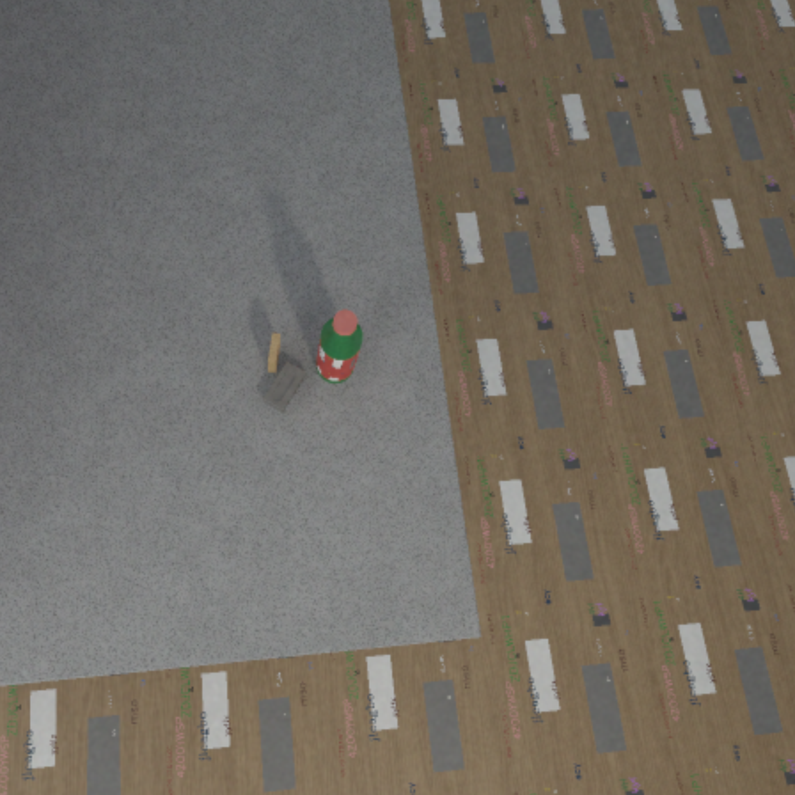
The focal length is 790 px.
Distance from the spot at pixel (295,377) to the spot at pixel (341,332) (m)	0.169 meters
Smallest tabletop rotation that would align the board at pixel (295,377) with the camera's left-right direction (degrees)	61 degrees
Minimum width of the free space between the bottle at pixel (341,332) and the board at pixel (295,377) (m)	0.018 meters
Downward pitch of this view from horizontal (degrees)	72 degrees
